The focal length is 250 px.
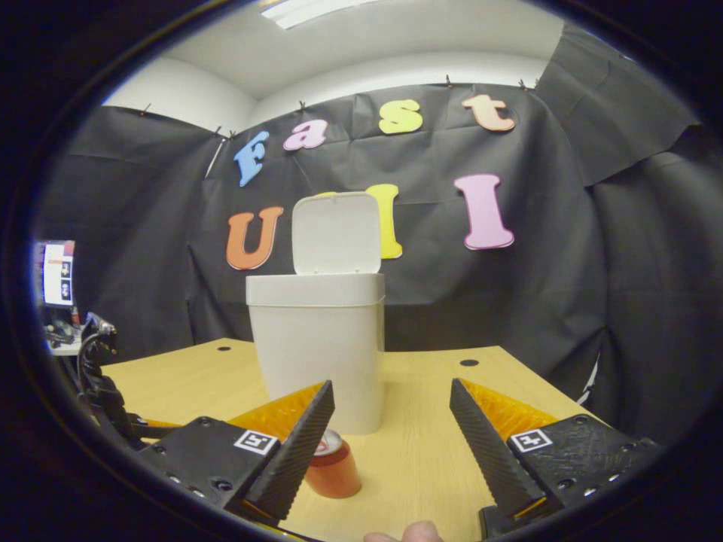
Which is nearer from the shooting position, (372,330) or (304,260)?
(372,330)

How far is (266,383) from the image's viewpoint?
1.063ft

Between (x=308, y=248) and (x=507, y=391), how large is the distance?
553mm

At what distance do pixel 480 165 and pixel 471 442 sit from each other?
0.872 meters

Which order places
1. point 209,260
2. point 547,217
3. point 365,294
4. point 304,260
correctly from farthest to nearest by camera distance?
point 209,260 → point 547,217 → point 304,260 → point 365,294

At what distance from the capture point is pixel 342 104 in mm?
953

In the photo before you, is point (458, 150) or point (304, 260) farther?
point (458, 150)

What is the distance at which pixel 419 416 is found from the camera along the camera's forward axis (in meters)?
0.356

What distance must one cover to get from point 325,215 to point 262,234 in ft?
1.919

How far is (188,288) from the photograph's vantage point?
1022mm

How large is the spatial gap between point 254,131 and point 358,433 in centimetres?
164.1

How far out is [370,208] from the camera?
482mm

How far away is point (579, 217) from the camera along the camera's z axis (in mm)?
531

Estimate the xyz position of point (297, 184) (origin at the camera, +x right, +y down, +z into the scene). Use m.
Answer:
(-0.283, -0.417, 0.942)

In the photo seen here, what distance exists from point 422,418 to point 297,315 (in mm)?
305

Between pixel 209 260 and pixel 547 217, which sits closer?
pixel 547 217

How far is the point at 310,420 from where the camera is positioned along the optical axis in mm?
95

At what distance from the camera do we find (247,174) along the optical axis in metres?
1.064

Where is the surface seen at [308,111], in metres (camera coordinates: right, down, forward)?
(-0.326, -0.978, 1.013)

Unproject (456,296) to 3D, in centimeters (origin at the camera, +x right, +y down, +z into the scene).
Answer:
(29.1, 8.8, 70.2)

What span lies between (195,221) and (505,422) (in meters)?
1.462

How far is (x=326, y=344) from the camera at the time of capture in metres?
0.305

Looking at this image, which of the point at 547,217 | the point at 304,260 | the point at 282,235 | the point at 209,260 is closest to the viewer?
the point at 304,260
